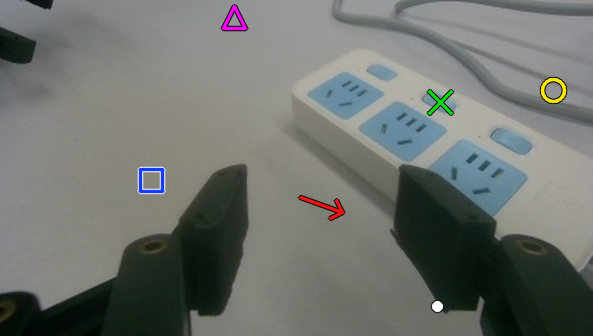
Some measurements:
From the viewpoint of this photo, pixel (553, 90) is 8.8 inches away.
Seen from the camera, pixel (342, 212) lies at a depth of 6.9 inches.
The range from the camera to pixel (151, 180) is 7.7 inches.
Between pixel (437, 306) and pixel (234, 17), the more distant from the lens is pixel (234, 17).
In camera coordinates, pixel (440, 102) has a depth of 7.1 inches.
